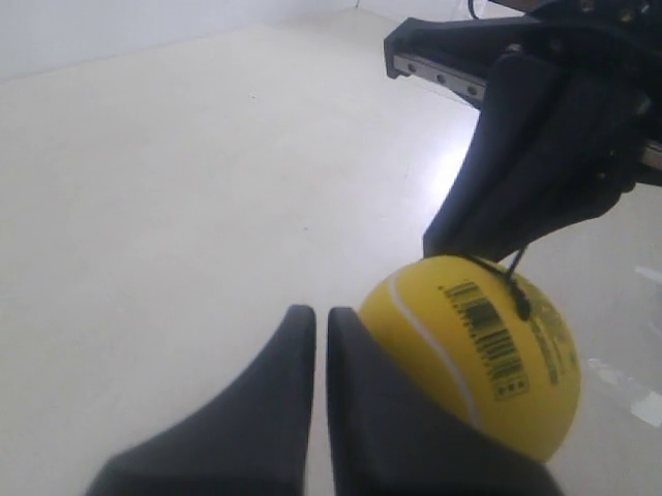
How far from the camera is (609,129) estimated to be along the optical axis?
0.174 meters

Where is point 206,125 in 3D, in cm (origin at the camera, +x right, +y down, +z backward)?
(-12.9, -10.5, -53.6)

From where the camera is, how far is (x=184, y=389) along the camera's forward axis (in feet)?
0.926

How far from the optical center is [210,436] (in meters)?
0.063

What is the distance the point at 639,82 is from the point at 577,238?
1.277 ft

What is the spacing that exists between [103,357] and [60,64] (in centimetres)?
40.1

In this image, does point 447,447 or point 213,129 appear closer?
point 447,447

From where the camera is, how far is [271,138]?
21.50 inches

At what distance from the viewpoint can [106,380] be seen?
0.904ft

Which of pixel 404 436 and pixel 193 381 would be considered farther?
pixel 193 381

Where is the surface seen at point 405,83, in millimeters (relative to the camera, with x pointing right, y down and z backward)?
(121, -224, -806)

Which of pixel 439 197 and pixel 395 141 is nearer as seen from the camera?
pixel 439 197

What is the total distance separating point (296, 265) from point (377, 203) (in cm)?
13.4

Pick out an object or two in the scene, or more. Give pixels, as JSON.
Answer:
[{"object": "ball", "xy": [486, 362]}]

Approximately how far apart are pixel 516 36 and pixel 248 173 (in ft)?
1.048

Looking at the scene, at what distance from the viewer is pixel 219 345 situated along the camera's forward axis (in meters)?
0.311

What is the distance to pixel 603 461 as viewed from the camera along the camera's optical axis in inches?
12.29

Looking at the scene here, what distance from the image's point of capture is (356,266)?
40.4cm
